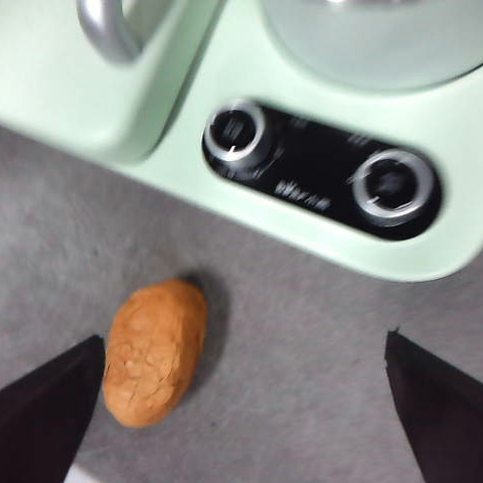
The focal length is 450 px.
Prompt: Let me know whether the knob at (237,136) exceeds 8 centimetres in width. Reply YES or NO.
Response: NO

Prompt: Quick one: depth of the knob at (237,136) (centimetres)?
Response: 23.9 centimetres

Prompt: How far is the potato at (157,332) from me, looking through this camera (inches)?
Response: 10.5 inches

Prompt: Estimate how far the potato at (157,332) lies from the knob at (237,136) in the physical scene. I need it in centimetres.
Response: 12.3 centimetres

